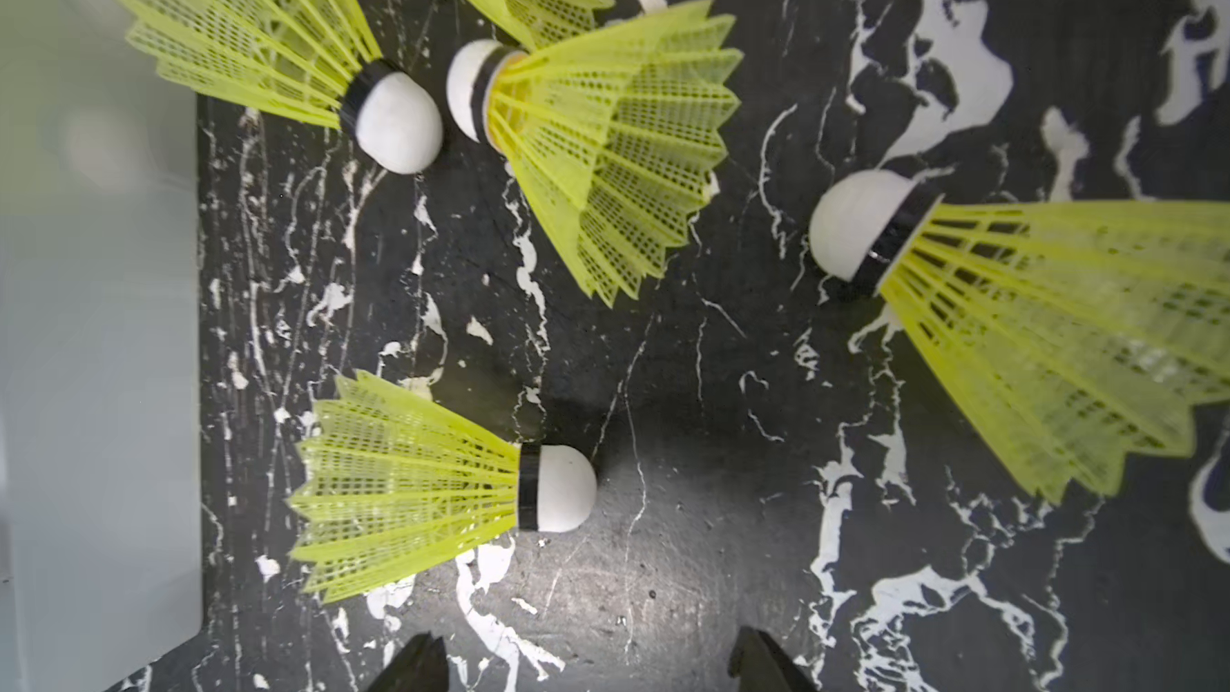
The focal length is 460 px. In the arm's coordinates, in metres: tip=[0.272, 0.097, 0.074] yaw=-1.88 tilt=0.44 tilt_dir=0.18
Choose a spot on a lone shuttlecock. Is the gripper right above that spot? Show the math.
Lone shuttlecock: at (414, 485)
Spot straight below the gripper: (635, 533)
Offset right in the image: about -0.059 m
Offset up in the image: about 0.022 m
Image right, in the arm's axes = (cos(yaw), sin(yaw)) = (cos(-1.88), sin(-1.88)) = (-0.304, -0.953)
Image up, in the arm's axes = (-sin(yaw), cos(yaw)) = (0.953, -0.304)
Move = offset right * image right + offset up * image up = -0.059 * (-0.304, -0.953) + 0.022 * (0.953, -0.304) = (0.039, 0.050) m
Target = tip + move = (0.272, 0.097) + (0.039, 0.050) = (0.311, 0.147) m
Distance to move = sqrt(0.039^2 + 0.050^2) = 0.063 m
Lined up (within 0.02 m)? 0.063 >= 0.02, so no
